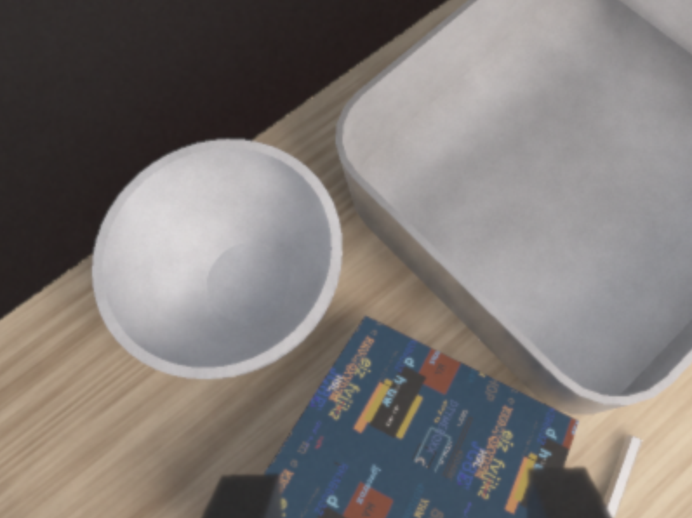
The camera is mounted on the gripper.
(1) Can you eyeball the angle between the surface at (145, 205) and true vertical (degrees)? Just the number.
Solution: 17
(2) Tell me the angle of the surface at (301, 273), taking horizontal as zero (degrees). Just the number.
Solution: 47
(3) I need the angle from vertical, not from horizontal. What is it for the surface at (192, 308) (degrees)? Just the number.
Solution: 43
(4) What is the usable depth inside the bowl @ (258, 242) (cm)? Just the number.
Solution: 4.1
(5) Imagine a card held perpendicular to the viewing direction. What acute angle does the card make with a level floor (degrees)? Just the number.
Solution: 19
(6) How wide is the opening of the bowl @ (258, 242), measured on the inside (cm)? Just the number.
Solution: 8.5
